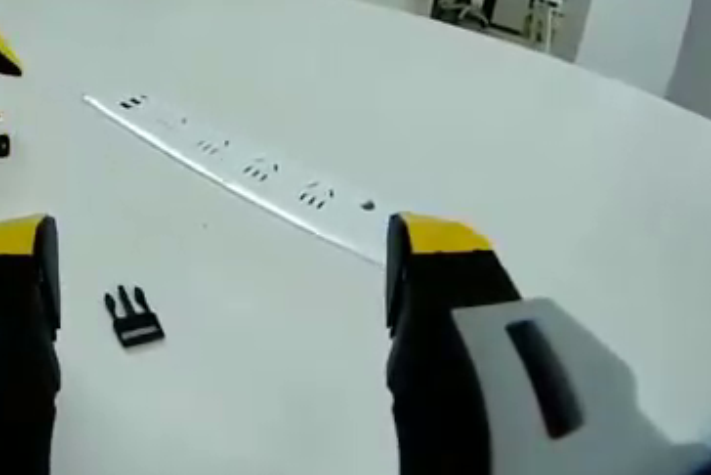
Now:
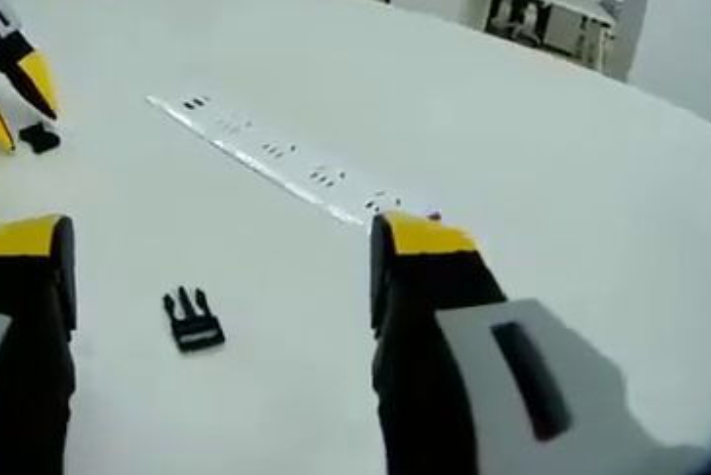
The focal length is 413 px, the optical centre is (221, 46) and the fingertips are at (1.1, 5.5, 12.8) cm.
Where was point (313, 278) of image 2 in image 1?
[251, 272]
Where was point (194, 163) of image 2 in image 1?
[133, 163]
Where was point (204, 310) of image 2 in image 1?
[143, 307]
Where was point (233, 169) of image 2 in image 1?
[171, 168]
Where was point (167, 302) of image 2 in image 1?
[107, 300]
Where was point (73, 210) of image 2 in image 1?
[50, 211]
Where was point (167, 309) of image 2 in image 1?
[108, 308]
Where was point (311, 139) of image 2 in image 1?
[251, 133]
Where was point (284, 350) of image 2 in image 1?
[225, 344]
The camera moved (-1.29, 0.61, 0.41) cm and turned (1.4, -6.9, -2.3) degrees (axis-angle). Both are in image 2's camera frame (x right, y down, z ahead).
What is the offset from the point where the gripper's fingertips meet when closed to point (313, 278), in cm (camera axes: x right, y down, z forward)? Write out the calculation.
Same point in image 1: (251, 272)
Lens distortion: too large to triangulate
Depth ≈ 18.6 cm
Right of the camera ≈ 4.8 cm
Down from the camera ≈ 12.1 cm
Offset = (right, down, depth) - fingertips = (4.8, 12.1, 18.6) - (1.1, 5.5, 12.8) = (3.7, 6.6, 5.8) cm
Between the fingers? no
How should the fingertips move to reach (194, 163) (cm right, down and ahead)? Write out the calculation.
Same point in image 1: (133, 163)
Lens distortion: too large to triangulate
Depth ≈ 27.1 cm
Right of the camera ≈ -1.8 cm
Down from the camera ≈ 7.9 cm
Offset = (right, down, depth) - fingertips = (-1.8, 7.9, 27.1) - (1.1, 5.5, 12.8) = (-2.9, 2.4, 14.3) cm
Between the fingers? no
